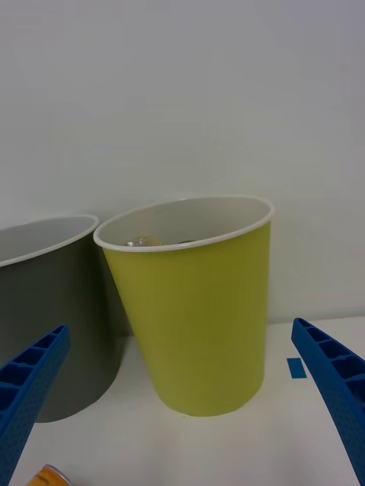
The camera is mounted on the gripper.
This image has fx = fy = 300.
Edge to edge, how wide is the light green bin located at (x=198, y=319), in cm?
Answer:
Around 16.6 centimetres
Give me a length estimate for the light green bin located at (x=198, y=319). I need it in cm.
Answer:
Around 27.4 centimetres
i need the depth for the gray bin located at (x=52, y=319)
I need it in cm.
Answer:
Around 33.8 centimetres
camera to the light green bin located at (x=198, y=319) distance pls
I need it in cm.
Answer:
Around 29.6 centimetres
